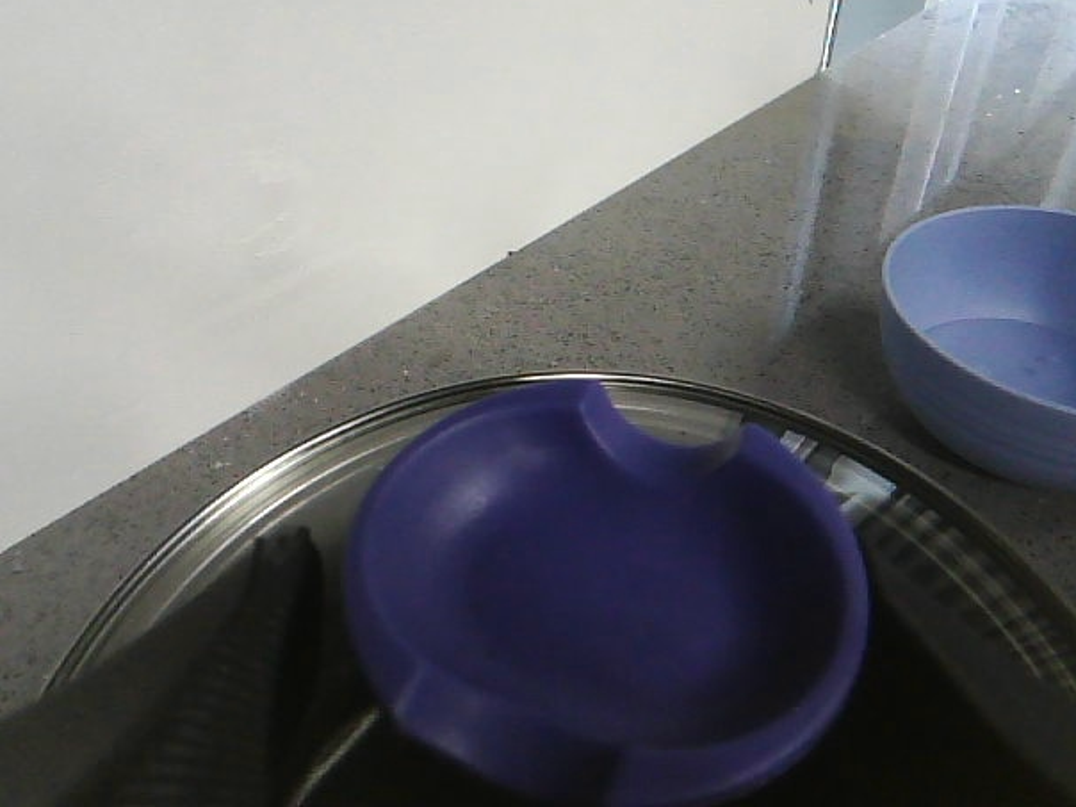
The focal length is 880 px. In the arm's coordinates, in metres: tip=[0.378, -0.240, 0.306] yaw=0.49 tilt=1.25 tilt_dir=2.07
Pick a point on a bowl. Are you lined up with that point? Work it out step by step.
Bowl: at (1016, 346)
Going straight down, the gripper lands at: (566, 593)
Offset right in the image ≈ 0.209 m
Offset up in the image ≈ 0.249 m
Image right, in the arm's axes = (cos(yaw), sin(yaw)) = (cos(0.49), sin(0.49)) = (0.882, 0.471)
Image up, in the arm's axes = (-sin(yaw), cos(yaw)) = (-0.471, 0.882)
Move = offset right × image right + offset up × image up = 0.209 × (0.882, 0.471) + 0.249 × (-0.471, 0.882) = (0.067, 0.318) m
Goal = tip + move = (0.378, -0.240) + (0.067, 0.318) = (0.445, 0.078) m
Length of the move = √(0.067² + 0.318²) = 0.325 m
Lined up (within 0.02 m)? 0.325 ≥ 0.02, so no
